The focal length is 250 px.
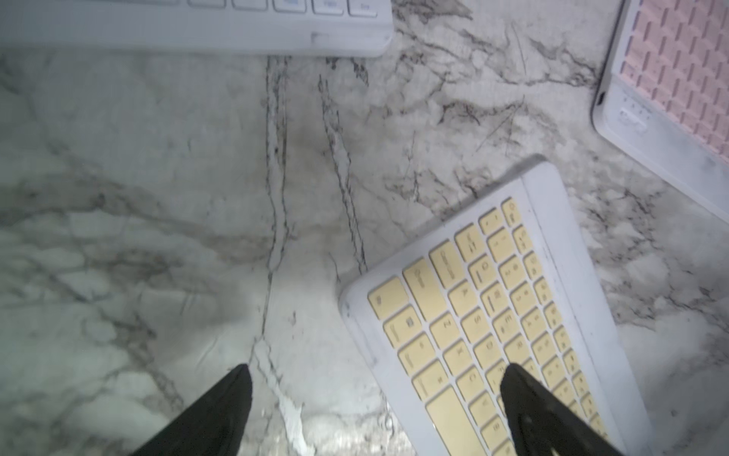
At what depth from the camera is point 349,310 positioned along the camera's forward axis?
12.8 centimetres

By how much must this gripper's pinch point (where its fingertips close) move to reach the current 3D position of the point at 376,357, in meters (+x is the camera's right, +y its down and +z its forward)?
(0.002, 0.010, 0.036)

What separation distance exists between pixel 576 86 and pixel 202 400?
242 mm

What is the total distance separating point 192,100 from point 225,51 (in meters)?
0.03

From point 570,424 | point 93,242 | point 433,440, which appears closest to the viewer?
point 570,424

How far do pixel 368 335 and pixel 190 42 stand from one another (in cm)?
14.5

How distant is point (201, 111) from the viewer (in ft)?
0.35

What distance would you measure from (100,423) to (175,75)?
0.441ft

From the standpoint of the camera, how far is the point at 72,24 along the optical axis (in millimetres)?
95

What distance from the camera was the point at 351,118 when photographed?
125 mm

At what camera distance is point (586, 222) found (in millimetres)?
169

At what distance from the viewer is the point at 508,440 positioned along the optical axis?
0.15 metres

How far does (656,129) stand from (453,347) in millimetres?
203

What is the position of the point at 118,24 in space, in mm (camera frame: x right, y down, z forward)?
(-99, -76, 99)

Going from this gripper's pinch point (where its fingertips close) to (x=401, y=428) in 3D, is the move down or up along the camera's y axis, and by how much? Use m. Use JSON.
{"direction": "down", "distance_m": 0.048}

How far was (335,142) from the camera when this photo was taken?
0.404 feet

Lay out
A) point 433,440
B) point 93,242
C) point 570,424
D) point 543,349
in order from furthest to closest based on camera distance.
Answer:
point 543,349 > point 433,440 > point 93,242 > point 570,424

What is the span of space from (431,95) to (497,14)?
64 mm

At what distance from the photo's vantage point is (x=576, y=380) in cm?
16.9

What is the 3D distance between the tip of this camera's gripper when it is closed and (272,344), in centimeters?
5.2

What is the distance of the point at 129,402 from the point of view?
0.10m

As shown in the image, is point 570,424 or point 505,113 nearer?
point 570,424

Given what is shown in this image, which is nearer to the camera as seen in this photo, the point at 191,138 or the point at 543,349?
the point at 191,138

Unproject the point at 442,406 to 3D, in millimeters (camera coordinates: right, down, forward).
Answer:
(39, 91, 143)

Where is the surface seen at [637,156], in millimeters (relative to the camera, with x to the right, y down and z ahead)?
(184, -49, 177)

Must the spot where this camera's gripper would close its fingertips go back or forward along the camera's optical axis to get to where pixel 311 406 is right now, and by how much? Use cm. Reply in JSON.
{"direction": "forward", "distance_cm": 2.8}

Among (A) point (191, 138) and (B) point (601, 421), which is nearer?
(A) point (191, 138)
